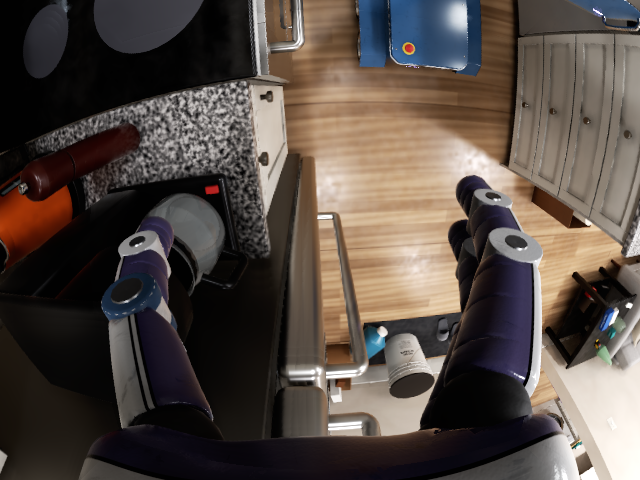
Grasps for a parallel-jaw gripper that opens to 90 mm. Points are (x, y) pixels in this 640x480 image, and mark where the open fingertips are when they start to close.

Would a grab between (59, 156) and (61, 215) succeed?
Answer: No

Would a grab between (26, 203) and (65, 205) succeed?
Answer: No

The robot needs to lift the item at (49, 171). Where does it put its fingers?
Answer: [[32, 150], [51, 205]]

